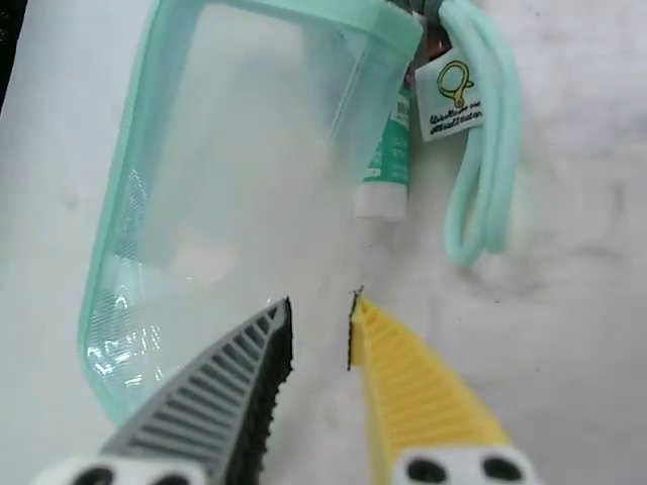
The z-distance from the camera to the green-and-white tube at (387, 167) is 165 mm.
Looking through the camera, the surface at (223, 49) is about 213 mm away.
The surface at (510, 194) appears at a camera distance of 142 mm.
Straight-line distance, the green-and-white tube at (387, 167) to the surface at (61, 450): 256 mm.
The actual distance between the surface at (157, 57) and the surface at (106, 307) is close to 117 mm.
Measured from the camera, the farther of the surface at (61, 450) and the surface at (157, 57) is the surface at (61, 450).
